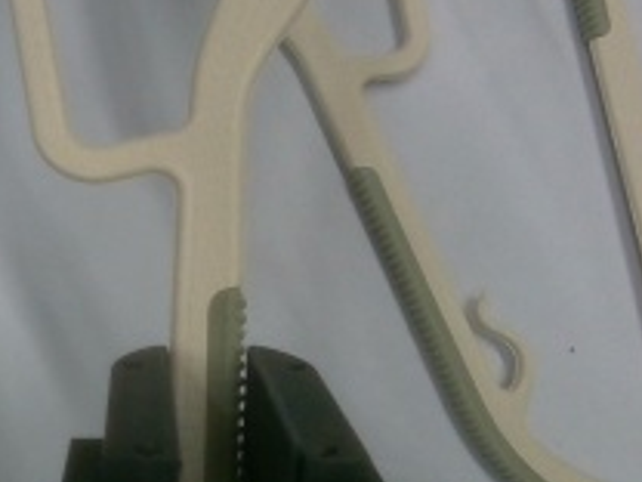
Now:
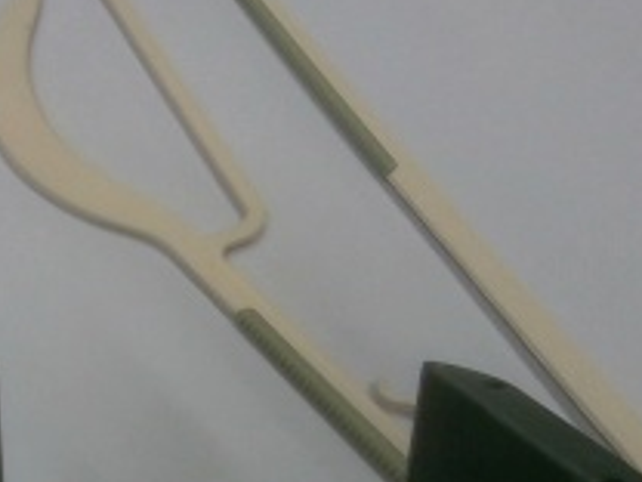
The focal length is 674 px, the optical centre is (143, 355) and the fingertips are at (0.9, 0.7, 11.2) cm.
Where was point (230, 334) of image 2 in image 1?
[341, 192]
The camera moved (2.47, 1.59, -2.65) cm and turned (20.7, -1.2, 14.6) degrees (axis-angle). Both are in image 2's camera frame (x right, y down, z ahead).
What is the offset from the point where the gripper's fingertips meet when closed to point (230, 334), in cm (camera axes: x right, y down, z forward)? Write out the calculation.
Match in image 1: (341, 192)
Lens distortion: small
With the camera's turn undone = (341, 192) rotated by (-20.7, 1.2, -14.6) degrees = (334, 391)
Parallax in x = 334 - 230 = 104 px
Pixels from centre = 334 - 143 = 191 px
Depth = (focal length * move right - pixels from centre * move ahead) / parallax = (674 * 2.47 - 191 * (-2.65)) / 104 = (1664.78 - (-506.15)) / 104 = 2170.93 / 104 = 20.9 cm
Right of the camera = (x - centre x) * depth / focal length = (230 - 143) * 20.9 / 674 = 2.7 cm
Down from the camera = (y - centre y) * depth / focal length = (334 - 355) * 20.9 / 674 = -0.7 cm
Offset = (right, down, depth) - fingertips = (2.7, -0.7, 20.9) - (0.9, 0.7, 11.2) = (1.8, -1.4, 9.7) cm
Would closing now pinch that exact spot? no
